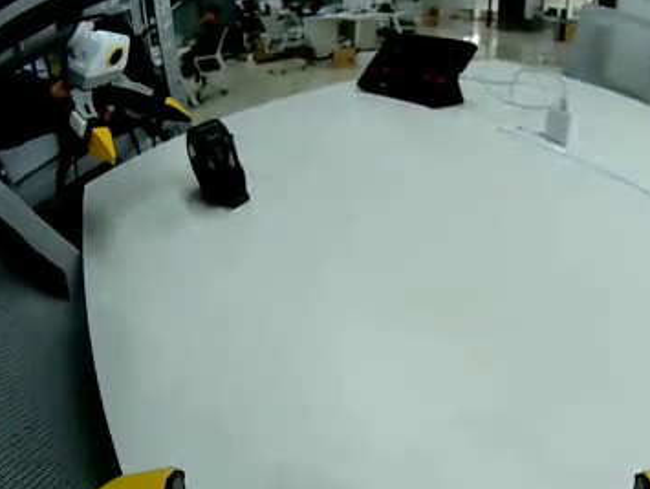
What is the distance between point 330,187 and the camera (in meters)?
0.413

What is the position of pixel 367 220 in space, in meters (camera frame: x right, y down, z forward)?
(0.038, -0.022, 0.353)

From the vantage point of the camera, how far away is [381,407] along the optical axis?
20.5cm

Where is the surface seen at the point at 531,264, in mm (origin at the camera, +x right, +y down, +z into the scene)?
(163, 14, 277)

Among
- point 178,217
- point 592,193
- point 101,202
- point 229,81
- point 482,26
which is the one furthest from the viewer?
point 482,26

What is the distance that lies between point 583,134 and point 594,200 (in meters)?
0.215

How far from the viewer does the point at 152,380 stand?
248 millimetres

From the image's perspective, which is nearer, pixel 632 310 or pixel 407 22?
pixel 632 310

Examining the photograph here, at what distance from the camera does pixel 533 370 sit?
20.2 centimetres

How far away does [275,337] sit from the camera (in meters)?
0.262

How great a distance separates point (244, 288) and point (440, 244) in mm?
164

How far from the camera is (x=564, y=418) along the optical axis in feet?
0.567

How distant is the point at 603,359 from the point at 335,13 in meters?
4.885

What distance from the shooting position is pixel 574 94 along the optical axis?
0.663 m

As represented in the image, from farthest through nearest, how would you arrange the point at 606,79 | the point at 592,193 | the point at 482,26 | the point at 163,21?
the point at 482,26 → the point at 163,21 → the point at 606,79 → the point at 592,193

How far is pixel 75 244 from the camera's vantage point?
18.41 inches

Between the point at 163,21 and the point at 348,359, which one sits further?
the point at 163,21

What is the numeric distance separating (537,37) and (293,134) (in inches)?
212.58

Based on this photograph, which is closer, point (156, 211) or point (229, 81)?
point (156, 211)

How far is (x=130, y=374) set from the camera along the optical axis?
0.839 feet

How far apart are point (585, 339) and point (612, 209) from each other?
0.648 ft

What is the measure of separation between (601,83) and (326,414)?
115.8 centimetres

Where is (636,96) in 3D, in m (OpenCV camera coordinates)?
(0.826, -0.453, 0.768)
